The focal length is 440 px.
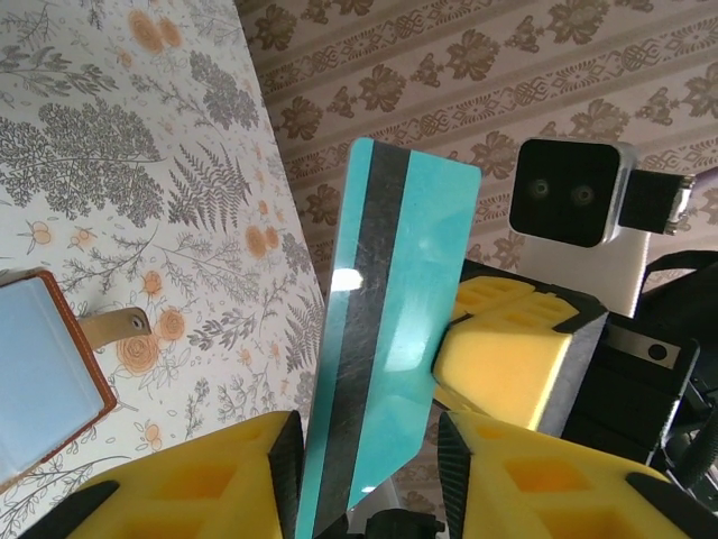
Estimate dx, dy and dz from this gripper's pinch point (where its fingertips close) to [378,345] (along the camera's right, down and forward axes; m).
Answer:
(0.002, -0.018, 0.004)

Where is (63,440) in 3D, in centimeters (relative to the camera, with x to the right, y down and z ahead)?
(-18.3, 10.4, 26.5)

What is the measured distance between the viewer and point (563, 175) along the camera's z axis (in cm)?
17.8

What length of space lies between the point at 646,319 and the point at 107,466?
342 millimetres

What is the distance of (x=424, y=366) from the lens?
11.7cm

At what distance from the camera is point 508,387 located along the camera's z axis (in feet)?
0.397

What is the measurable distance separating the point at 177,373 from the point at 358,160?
1.134 feet

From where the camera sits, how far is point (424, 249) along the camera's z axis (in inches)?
3.95

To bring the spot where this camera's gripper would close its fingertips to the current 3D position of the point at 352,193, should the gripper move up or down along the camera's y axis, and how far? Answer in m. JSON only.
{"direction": "up", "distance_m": 0.048}

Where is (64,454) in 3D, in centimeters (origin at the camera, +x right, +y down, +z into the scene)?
(-18.5, 11.4, 26.8)

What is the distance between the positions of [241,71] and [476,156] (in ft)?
1.128

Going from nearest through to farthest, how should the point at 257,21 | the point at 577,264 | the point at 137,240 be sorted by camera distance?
the point at 577,264 → the point at 137,240 → the point at 257,21

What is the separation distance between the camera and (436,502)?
29.12 inches

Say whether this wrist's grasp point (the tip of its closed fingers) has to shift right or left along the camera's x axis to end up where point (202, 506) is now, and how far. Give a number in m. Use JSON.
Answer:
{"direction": "left", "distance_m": 0.023}

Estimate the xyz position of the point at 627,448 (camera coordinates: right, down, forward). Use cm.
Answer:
(9.6, 6.4, 15.6)

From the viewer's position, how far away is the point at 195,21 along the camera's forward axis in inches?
20.01

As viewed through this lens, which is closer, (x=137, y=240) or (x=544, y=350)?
(x=544, y=350)

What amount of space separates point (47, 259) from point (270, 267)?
276mm

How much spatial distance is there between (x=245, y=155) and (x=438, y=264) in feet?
1.608

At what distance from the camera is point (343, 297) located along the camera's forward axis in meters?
0.085

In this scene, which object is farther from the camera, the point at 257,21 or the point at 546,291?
the point at 257,21

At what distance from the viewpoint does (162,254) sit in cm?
38.0

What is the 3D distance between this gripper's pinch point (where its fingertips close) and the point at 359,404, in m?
0.007

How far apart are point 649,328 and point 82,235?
13.71 inches

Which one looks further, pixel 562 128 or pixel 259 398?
pixel 562 128

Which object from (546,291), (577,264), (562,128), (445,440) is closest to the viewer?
(445,440)

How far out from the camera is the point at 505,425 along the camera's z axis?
3.17 inches
